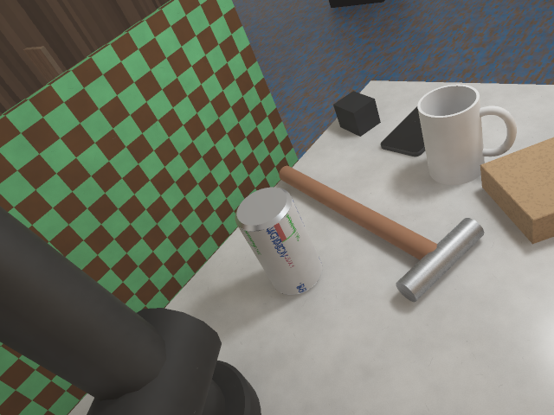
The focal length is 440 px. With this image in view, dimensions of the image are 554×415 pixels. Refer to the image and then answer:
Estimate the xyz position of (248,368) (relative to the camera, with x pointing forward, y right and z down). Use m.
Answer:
(0.473, -0.031, 0.175)

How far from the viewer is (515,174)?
48.7cm

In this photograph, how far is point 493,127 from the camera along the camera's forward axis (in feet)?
2.005

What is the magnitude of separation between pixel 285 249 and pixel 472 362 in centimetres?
20.6

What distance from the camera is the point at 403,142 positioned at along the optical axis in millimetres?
646

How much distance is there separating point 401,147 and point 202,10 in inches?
20.06

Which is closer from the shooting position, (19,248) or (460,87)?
(19,248)

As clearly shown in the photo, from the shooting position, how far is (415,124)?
0.667 metres

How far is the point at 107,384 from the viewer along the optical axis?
31.8 centimetres

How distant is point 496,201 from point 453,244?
0.313 feet

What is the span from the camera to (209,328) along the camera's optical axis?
388 mm

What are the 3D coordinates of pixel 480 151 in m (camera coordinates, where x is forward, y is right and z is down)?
(0.537, 0.249, -0.068)

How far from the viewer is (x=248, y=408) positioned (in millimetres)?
405

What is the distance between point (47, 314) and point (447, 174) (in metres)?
0.466

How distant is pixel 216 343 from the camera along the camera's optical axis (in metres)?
0.395

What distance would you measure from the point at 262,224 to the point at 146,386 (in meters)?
0.186

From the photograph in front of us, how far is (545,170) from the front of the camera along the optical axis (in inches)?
18.72

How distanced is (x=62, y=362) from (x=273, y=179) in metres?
0.870

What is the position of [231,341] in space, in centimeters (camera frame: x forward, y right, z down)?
(50.8, -5.3, 15.6)
